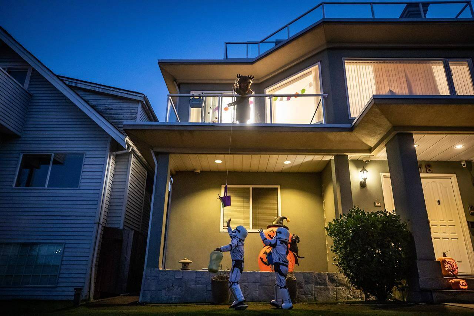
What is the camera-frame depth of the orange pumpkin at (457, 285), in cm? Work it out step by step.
Edges: (450, 284), (467, 284)
True size across the line of sight ≈ 31.2 cm
Size in the image = 467 - 450 = 17 px
Focal length ≈ 310 px
Distance = focal length × true size / size in the image = 310 × 31.2 / 17 = 568.9 cm
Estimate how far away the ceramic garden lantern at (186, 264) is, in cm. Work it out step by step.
Edges: (178, 262), (192, 262)
True size across the line of sight ≈ 32.2 cm
Size in the image = 192 - 178 = 14 px
Distance = focal length × true size / size in the image = 310 × 32.2 / 14 = 713.0 cm
